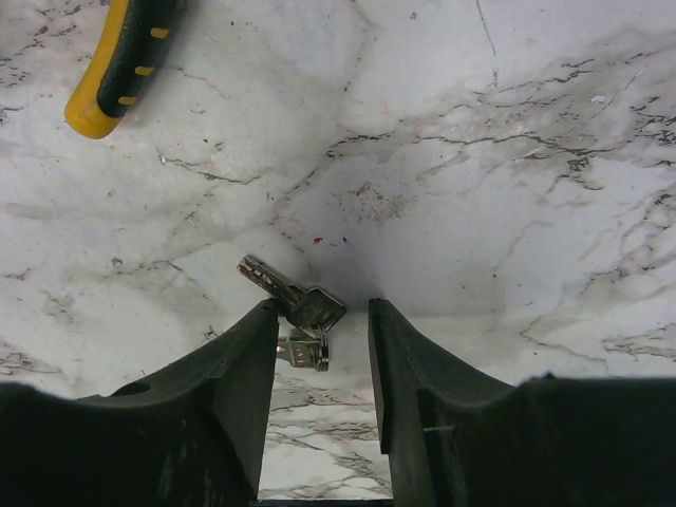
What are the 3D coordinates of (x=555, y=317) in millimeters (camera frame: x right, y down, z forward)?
(78, 22, 150)

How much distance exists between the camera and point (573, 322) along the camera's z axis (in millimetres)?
152

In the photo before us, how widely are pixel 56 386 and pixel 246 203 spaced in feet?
0.439

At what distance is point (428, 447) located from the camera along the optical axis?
0.061m

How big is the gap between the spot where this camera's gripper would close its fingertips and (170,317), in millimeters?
60

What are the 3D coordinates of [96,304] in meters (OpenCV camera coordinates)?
(-0.093, 0.018, 0.155)

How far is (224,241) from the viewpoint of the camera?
0.452 ft

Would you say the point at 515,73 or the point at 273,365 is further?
the point at 273,365

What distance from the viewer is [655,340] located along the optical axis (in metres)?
0.155

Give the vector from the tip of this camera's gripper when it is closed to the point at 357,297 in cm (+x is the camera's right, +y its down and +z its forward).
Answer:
(1.2, -0.5, -0.1)

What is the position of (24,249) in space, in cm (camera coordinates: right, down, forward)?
(-11.1, -0.2, 14.3)

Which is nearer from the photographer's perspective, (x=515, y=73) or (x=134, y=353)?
(x=515, y=73)

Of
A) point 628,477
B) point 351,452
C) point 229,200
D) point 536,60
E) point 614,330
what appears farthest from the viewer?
point 351,452

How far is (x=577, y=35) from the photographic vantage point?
101mm

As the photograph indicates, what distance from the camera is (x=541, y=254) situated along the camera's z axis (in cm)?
13.6

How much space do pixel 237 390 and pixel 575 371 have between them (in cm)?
13.9

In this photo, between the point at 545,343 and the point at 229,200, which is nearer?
the point at 229,200

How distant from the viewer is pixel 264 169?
0.124 meters

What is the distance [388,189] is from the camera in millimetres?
125

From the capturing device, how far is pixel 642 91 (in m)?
0.108

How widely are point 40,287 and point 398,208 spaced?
13.4 cm

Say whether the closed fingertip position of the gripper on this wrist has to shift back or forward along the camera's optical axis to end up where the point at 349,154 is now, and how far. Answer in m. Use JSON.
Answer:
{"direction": "back", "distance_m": 0.029}

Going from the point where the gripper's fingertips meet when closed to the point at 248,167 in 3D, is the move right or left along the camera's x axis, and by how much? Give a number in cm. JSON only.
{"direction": "left", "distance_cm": 2.2}

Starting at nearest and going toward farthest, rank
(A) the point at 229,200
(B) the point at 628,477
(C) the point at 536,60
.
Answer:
(B) the point at 628,477
(C) the point at 536,60
(A) the point at 229,200

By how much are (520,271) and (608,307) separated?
3.8 cm

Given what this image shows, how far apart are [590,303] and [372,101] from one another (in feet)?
0.346

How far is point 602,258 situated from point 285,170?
10.7cm
